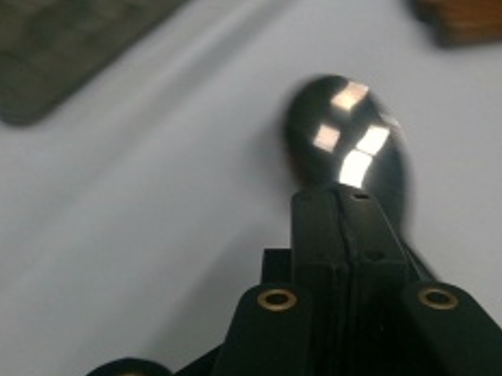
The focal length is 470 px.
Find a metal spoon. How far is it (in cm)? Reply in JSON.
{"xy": [340, 132], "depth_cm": 12.3}
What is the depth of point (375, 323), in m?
0.070
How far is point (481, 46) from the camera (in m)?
0.170
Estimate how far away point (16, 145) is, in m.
0.144
